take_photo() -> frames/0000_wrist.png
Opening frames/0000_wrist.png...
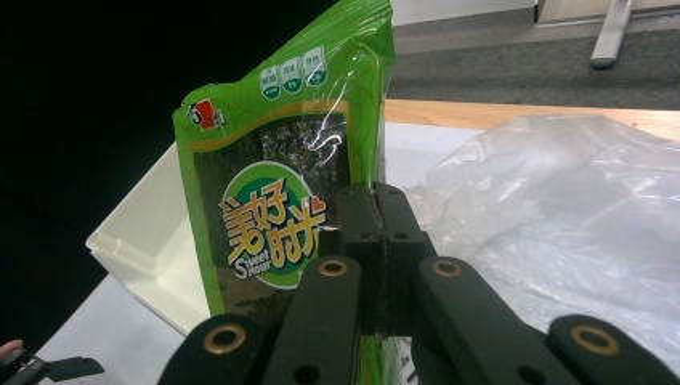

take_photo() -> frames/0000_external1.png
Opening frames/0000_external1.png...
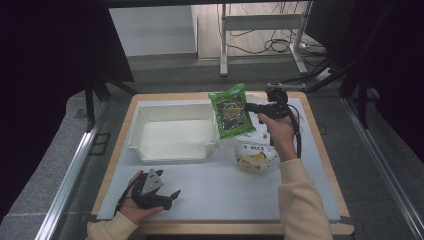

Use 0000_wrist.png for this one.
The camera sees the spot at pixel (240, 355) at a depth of 5 cm.
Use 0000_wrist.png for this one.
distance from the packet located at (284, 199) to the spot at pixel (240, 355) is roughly 8 cm
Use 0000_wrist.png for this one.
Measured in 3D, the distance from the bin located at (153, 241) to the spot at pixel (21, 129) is 77 cm.
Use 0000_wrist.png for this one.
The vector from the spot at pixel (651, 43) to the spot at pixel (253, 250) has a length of 157 cm.
